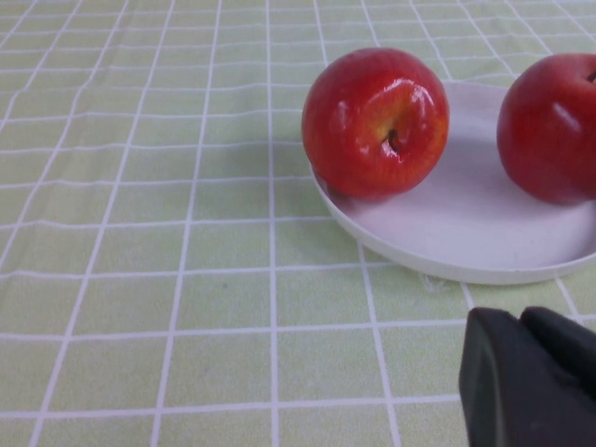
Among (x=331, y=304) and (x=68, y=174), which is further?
(x=68, y=174)

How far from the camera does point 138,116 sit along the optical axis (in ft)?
1.341

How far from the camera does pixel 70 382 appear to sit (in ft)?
0.810

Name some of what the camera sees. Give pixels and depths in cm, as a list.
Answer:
- white plate (466,234): 31.0 cm

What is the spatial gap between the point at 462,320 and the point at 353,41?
31.2 centimetres

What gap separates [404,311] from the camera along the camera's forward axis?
274mm

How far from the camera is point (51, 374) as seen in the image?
0.819 feet

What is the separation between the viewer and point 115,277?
0.959ft

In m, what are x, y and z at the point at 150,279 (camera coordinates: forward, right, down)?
(0.291, -0.074, 0.022)

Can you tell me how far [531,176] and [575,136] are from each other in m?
0.035

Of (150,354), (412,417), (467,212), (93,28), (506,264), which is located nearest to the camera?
(412,417)

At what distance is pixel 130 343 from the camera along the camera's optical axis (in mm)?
262

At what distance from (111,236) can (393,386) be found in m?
0.174

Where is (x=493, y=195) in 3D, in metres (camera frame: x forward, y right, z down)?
(0.334, 0.116, -0.024)

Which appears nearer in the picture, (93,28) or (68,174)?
(68,174)

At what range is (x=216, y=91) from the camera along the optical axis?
43.5 cm

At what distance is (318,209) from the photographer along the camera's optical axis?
13.02 inches

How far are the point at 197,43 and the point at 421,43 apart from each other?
0.640 feet
